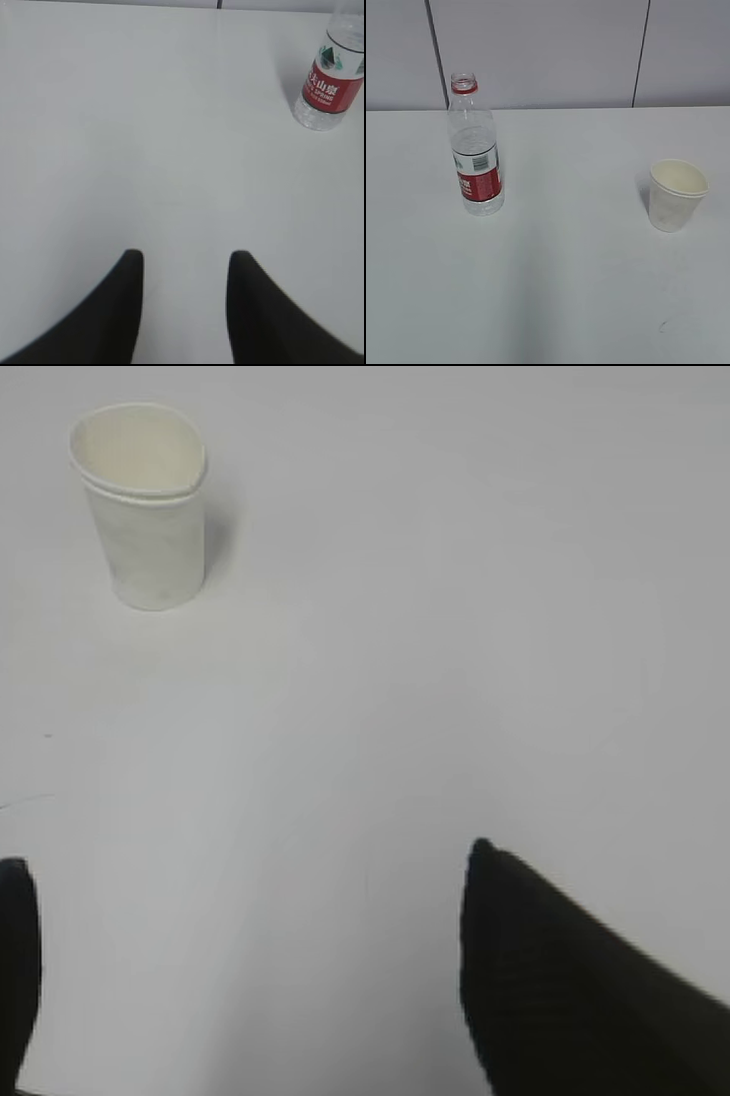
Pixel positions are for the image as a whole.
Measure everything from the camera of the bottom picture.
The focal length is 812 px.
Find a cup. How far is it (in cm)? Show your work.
Pixel: (141, 503)
Endpoints: (122, 404), (186, 599)
Apparent span = √((186 − 122)² + (599 − 404)²) = 205 px
True span ≈ 10.5 cm
Distance = focal length × true span / apparent span = 812 × 10.5 / 205 = 41.6 cm
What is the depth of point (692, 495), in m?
0.51
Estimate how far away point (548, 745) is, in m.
0.41
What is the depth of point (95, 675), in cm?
43.4
